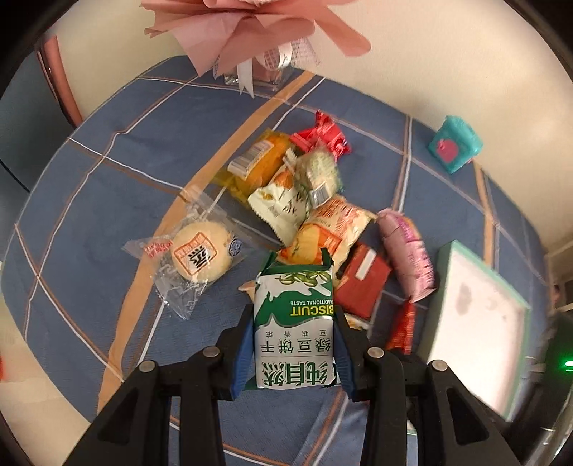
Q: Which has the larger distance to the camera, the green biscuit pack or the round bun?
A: round bun
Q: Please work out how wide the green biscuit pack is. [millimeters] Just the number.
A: 37
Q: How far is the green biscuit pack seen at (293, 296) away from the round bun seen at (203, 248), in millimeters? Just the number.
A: 90
